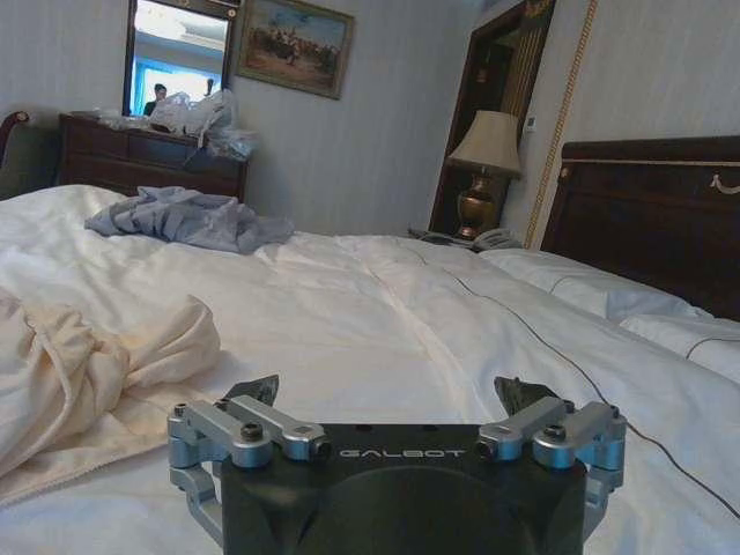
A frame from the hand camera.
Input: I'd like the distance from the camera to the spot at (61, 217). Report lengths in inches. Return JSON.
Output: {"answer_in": 47.2}
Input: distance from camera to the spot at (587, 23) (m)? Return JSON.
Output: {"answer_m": 2.225}
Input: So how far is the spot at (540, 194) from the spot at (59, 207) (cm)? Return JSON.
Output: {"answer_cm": 216.2}
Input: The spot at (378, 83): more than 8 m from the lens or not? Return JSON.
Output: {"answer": false}
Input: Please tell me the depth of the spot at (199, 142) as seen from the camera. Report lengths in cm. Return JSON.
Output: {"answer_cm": 300.2}
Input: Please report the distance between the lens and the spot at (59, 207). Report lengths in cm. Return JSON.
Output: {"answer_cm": 128.5}
